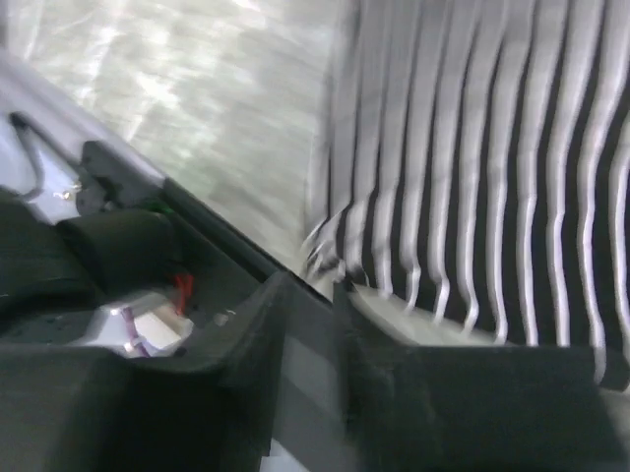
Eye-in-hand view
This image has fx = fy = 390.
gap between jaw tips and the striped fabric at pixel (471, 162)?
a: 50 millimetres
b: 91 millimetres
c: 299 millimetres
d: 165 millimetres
b

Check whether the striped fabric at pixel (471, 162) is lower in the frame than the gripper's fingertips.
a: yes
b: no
b

